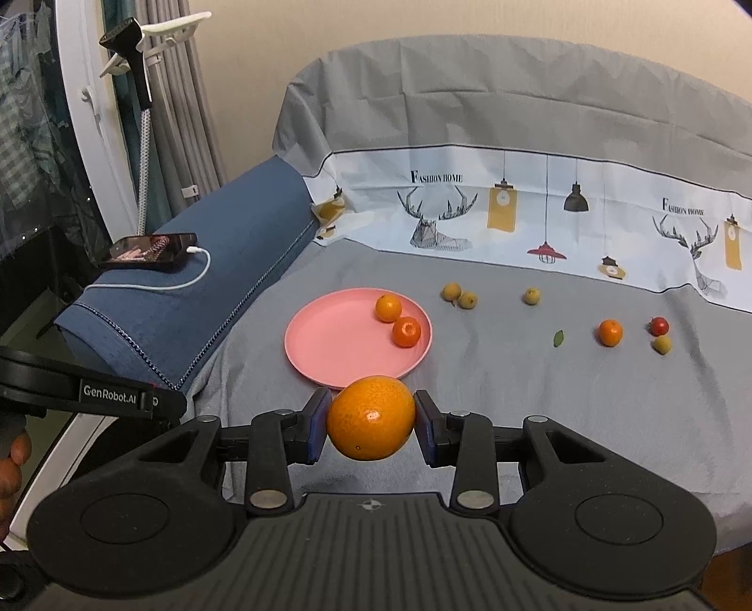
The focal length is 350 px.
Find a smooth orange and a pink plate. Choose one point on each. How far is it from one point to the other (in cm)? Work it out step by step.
Smooth orange: at (405, 332), depth ≈ 46.2 cm
Pink plate: at (338, 342), depth ≈ 49.1 cm
Offset across the image ≈ 9.3 cm
Depth offset = 49.1 - 46.2 = 2.9 cm
Total distance = sqrt(offset across the image^2 + depth offset^2) = sqrt(9.3^2 + 2.9^2) = 9.7 cm
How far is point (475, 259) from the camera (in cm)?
63.8
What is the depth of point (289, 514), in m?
0.05
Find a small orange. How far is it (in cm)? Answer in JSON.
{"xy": [372, 416], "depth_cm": 11.6}
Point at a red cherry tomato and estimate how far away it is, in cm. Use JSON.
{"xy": [659, 325], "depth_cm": 41.8}
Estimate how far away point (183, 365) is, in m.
0.41
